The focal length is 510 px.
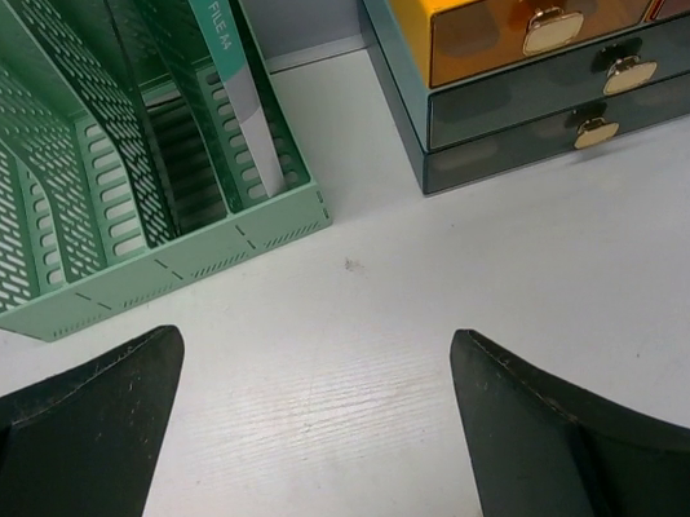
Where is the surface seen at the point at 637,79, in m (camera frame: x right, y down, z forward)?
(0.235, -0.143, 0.412)

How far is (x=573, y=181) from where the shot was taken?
0.512m

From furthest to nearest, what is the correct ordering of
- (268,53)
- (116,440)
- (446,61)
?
(268,53) > (446,61) > (116,440)

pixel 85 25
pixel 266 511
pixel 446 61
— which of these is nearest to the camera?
pixel 446 61

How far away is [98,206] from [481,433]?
54.9 centimetres

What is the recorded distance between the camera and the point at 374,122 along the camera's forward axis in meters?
0.566

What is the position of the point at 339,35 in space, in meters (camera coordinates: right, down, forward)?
(-0.007, -0.267, 0.615)

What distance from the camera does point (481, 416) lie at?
121mm

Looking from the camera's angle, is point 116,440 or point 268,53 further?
point 268,53

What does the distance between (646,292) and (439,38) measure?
12.07 inches

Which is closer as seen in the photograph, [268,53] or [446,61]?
[446,61]

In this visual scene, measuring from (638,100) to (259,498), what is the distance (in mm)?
497

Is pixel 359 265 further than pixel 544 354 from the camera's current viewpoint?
Yes

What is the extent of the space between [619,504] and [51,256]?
605mm

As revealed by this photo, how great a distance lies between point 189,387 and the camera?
1.593 ft

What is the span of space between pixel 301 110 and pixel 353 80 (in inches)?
2.73

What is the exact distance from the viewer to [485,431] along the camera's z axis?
0.388ft

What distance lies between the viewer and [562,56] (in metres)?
0.382

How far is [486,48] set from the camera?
35.3 centimetres

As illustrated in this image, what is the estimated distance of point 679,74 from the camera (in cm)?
44.8

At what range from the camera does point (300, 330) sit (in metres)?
0.492

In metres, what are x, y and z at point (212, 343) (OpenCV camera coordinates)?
(-0.132, 0.084, 0.498)

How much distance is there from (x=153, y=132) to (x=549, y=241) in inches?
17.59
